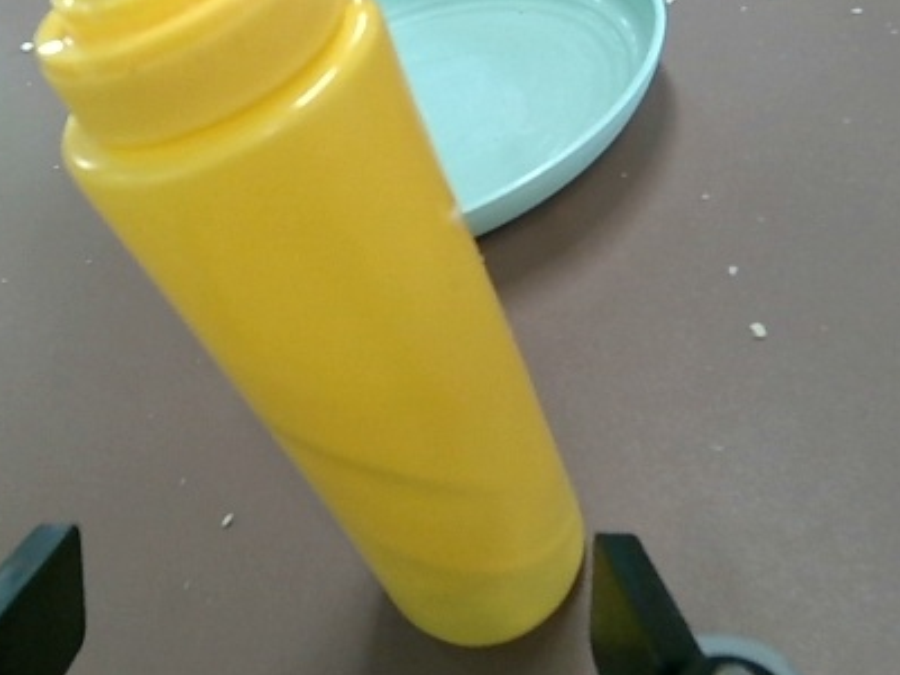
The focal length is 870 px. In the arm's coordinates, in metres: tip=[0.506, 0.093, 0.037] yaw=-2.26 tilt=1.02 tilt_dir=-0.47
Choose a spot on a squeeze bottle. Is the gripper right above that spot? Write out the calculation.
Squeeze bottle: pixel (310, 276)
Spot straight below the gripper: (345, 550)
Gap right in the picture ≈ 0.024 m, after correcting for the viewing angle (in raw pixels, the point is left of the landing spot)
Gap up in the picture ≈ -0.002 m
Picture right, in the arm's axes = (cos(yaw), sin(yaw)) = (cos(-2.26), sin(-2.26)) = (-0.636, -0.772)
Picture up, in the arm's axes = (-sin(yaw), cos(yaw)) = (0.772, -0.636)
Move = gap right · picture right + gap up · picture up = 0.024 · (-0.636, -0.772) + (-0.002) · (0.772, -0.636) = (-0.017, -0.017) m
New position = tip + move = (0.506, 0.093) + (-0.017, -0.017) = (0.489, 0.076) m
Distance to move = √((-0.017)² + (-0.017)²) = 0.024 m
Lined up (within 0.02 m)? 0.024 ≥ 0.02, so no
